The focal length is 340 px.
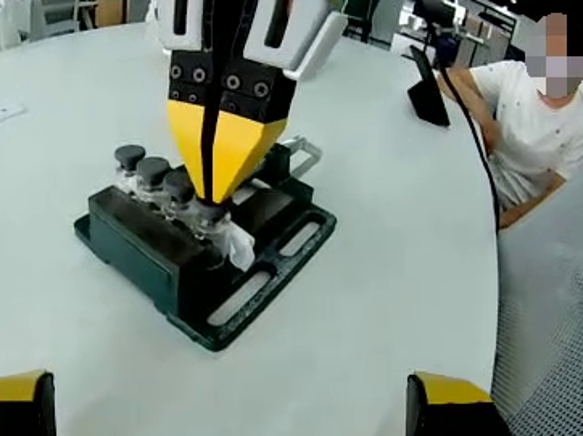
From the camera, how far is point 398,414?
15.7cm

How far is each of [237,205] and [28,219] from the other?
0.526ft

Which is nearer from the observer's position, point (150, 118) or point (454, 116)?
point (150, 118)

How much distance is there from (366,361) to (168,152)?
0.257m

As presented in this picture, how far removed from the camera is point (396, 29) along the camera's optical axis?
471.8 centimetres

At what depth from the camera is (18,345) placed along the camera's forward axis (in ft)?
0.416

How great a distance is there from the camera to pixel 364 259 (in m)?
0.252

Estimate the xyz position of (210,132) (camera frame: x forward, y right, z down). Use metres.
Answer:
(0.139, -0.034, -0.037)

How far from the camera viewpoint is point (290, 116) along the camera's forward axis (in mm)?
456

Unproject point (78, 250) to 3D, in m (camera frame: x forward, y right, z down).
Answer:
(0.190, -0.138, 0.020)

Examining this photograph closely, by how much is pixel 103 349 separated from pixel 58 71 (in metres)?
0.596

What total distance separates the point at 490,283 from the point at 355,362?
6.84 inches

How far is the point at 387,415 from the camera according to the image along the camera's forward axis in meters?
0.156

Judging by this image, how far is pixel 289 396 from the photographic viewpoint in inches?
6.07

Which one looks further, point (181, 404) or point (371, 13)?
point (371, 13)

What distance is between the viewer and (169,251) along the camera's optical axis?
15.4cm

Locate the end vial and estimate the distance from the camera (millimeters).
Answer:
(216, 218), 165 millimeters

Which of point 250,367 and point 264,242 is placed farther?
point 264,242
